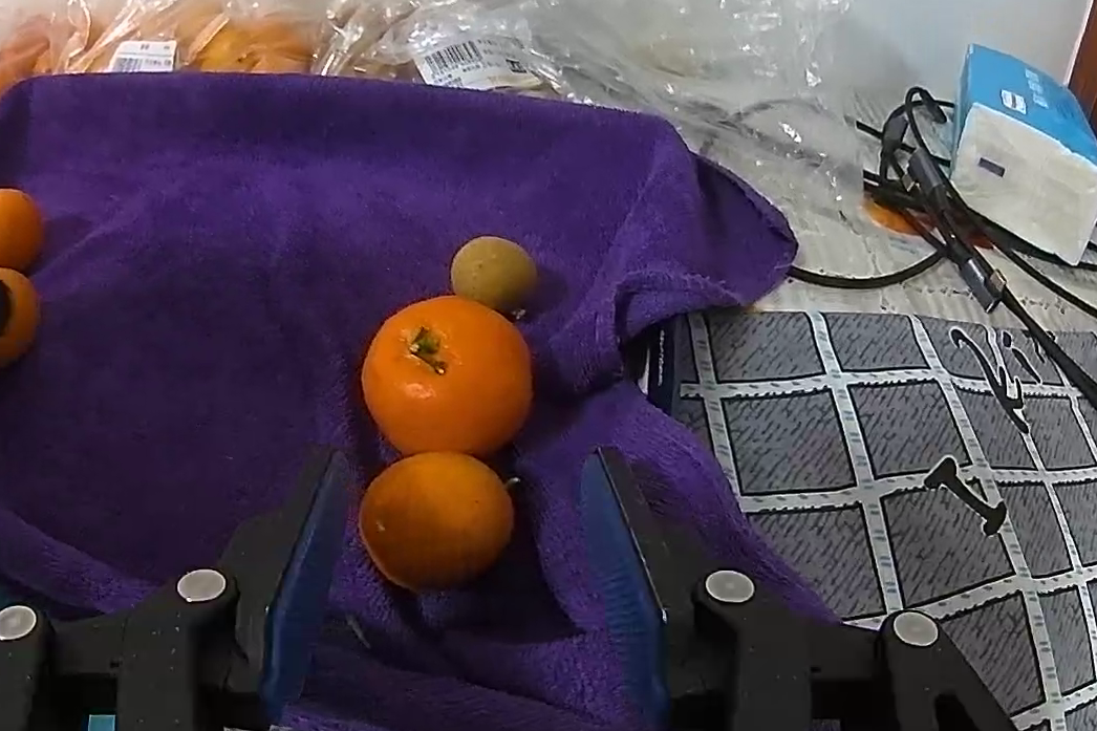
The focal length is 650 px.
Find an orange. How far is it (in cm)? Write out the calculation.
Pixel: (449, 372)
Edges: (361, 375), (531, 375)
Span in pixels = 531 - 361 = 170 px
Actual span ≈ 4.0 cm
Distance = focal length * actual span / span in pixels = 650 * 4.0 / 170 = 15.3 cm
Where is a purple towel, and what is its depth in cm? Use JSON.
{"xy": [233, 231], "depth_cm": 22.8}
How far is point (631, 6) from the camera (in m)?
0.283
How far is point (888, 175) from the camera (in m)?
0.270
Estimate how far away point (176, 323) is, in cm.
19.5
